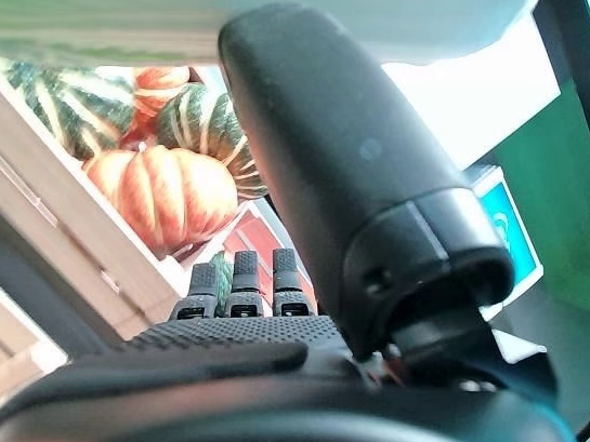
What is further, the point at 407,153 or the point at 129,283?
the point at 129,283

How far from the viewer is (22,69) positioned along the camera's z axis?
1.127 feet

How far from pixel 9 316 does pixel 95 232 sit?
0.482 ft

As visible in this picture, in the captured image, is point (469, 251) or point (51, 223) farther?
point (51, 223)

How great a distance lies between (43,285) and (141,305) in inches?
4.90

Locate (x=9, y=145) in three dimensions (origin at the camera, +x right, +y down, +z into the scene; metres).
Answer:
(-0.301, -0.080, 0.331)

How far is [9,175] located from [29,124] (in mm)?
65

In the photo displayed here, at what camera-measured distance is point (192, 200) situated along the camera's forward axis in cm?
39.0

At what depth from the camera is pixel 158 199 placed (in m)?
0.37

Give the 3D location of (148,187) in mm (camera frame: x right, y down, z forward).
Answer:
(-167, -39, 367)

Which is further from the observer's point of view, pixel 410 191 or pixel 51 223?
pixel 51 223

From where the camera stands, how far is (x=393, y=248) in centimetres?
5.4

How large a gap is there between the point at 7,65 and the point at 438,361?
47.4 centimetres

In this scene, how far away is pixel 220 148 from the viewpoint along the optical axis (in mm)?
495

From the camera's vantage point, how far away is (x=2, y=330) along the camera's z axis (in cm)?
36.7

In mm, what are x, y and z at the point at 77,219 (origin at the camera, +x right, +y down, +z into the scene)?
(-242, -1, 354)

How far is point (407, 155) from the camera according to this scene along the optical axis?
61 mm

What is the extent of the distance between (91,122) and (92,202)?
11.4 cm

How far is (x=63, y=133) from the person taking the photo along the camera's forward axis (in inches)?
14.83

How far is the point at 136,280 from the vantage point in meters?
0.38

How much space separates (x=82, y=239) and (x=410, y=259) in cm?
40.3
